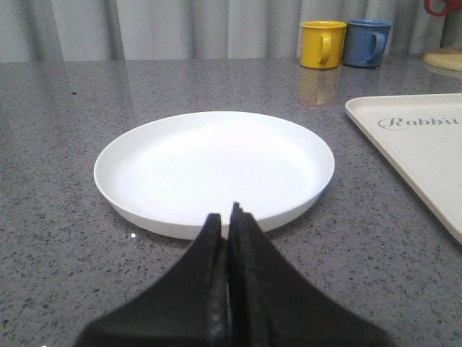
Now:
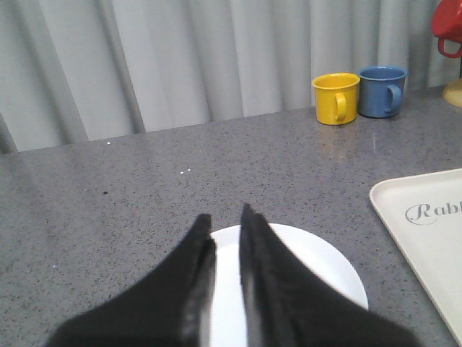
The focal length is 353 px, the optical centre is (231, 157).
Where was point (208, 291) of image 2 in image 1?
on the gripper
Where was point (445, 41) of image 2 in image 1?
[432, 0]
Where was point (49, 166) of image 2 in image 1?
[17, 73]
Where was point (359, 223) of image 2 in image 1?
[331, 127]
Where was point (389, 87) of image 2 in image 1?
[374, 33]
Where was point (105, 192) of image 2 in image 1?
[74, 93]
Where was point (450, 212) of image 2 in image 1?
[421, 124]
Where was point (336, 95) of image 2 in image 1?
[322, 34]
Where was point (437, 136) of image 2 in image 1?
[414, 81]
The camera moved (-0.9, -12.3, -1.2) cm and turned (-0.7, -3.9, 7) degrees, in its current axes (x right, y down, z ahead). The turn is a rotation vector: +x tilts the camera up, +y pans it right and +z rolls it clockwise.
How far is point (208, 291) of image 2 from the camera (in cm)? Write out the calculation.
Same point in image 1: it moves with the camera, so can't triangulate
Depth by eye ~ 9.3 cm
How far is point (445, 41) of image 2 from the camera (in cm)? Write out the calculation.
Same point in image 1: (432, 0)
Lens distortion: small
Without the rotation = (432, 0) rotated by (0.7, 3.9, -7) degrees = (444, -38)
Shift in y = -38 - 41 = -79 px
Pixels from centre = -38 - 157 = -195 px
Depth = (focal length * move down - pixels from centre * move ahead) / shift = (353 * (-12.3) - (-195) * (-1.2)) / (-79) = (-4341.9 - 234) / (-79) = -4575.9 / (-79) = 57.9 cm
